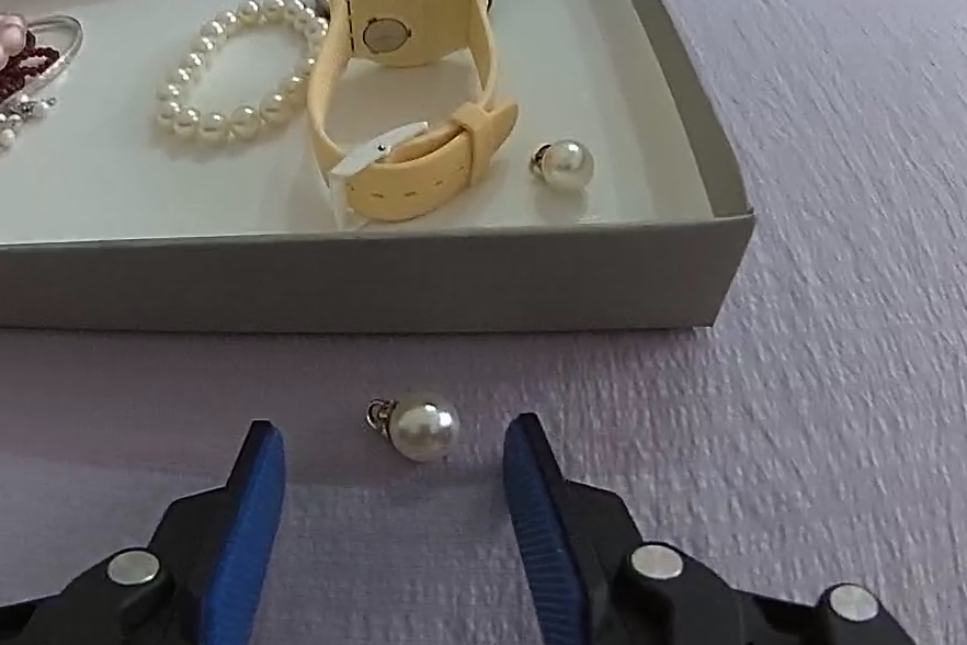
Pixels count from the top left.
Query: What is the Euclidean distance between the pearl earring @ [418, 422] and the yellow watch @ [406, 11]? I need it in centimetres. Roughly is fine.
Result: About 12 centimetres apart.
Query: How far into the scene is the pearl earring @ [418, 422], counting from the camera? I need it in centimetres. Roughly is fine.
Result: It's about 12 centimetres away.
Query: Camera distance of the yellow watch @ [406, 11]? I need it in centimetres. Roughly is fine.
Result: The depth is 19 centimetres.
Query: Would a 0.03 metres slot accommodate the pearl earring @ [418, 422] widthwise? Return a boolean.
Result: True
